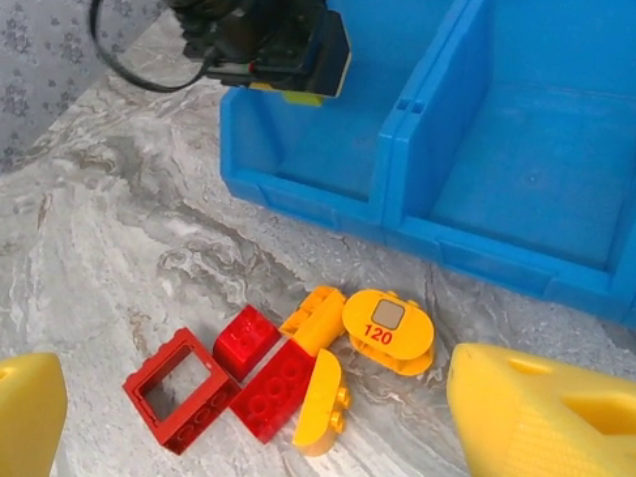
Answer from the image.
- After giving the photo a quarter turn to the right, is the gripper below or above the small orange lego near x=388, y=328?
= above
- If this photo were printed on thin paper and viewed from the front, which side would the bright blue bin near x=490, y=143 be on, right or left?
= right
